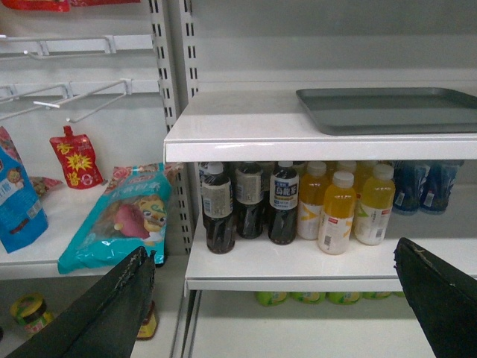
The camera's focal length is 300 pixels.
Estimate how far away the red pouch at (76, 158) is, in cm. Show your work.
True size ≈ 17.2 cm
Opposite edges: (64, 127), (88, 187)
Apparent size = √((88 - 64)² + (187 - 127)²) = 65 px
Distance = focal length × true size / apparent size = 300 × 17.2 / 65 = 79.4 cm
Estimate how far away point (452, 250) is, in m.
0.674
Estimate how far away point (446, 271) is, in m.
0.080
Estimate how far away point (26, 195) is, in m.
0.635
